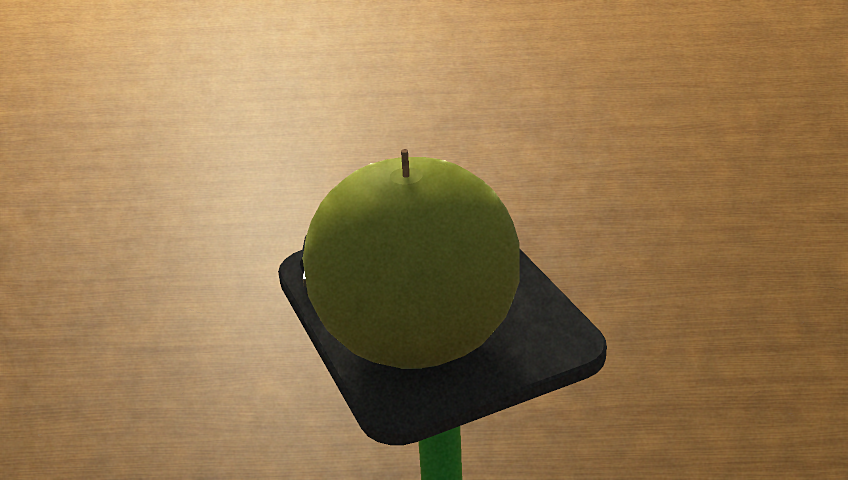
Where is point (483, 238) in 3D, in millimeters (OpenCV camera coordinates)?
(21, -1, 334)

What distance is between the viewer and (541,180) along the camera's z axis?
2.838 feet

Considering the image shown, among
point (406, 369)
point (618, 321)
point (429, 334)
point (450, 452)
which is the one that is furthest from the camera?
point (618, 321)

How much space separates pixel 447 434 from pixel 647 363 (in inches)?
10.43

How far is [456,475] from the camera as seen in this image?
17.96 inches

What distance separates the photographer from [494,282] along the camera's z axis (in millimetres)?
337

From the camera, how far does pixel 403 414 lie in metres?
0.351

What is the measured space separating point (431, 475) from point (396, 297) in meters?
0.157

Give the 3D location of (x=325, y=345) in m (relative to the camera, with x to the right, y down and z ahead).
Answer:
(-0.039, 0.042, 0.385)

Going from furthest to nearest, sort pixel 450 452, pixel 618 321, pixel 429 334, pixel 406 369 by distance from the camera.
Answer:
pixel 618 321, pixel 450 452, pixel 406 369, pixel 429 334

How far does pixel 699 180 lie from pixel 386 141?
296mm

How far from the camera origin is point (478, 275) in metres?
0.332

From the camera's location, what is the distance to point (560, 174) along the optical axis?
2.861 feet

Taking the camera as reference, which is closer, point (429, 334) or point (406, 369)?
point (429, 334)

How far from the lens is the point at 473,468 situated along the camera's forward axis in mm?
591

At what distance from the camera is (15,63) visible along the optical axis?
114.1 cm

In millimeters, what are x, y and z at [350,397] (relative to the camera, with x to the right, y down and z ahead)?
(-28, 59, 361)

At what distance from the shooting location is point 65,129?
0.993m

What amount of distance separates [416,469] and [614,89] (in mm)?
551

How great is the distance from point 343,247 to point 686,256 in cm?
48.8

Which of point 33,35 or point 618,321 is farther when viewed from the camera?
point 33,35

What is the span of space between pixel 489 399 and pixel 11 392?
44.2cm

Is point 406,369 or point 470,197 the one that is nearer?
point 470,197
